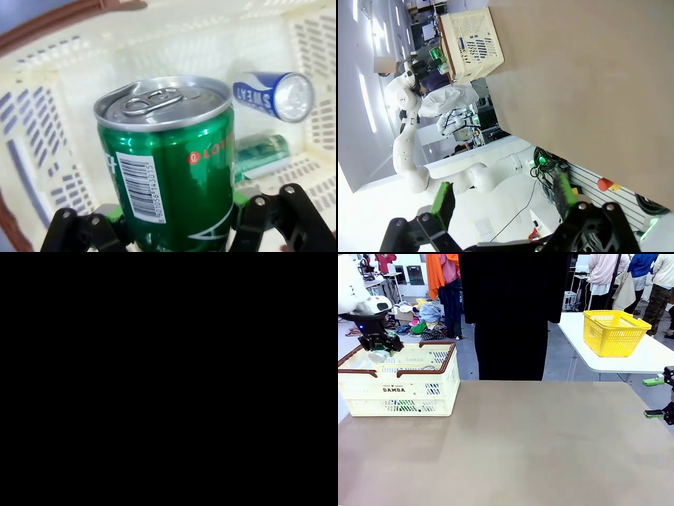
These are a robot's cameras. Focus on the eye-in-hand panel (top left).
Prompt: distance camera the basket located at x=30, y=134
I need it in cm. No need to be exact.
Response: That's 22cm.

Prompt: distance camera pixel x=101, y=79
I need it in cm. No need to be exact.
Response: That's 32cm.

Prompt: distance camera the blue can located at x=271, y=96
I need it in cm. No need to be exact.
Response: That's 22cm.

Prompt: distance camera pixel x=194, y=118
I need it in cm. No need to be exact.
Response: That's 8cm.

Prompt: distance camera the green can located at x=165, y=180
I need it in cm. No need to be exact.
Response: That's 9cm.

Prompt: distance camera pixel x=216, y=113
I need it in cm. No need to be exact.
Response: That's 9cm.

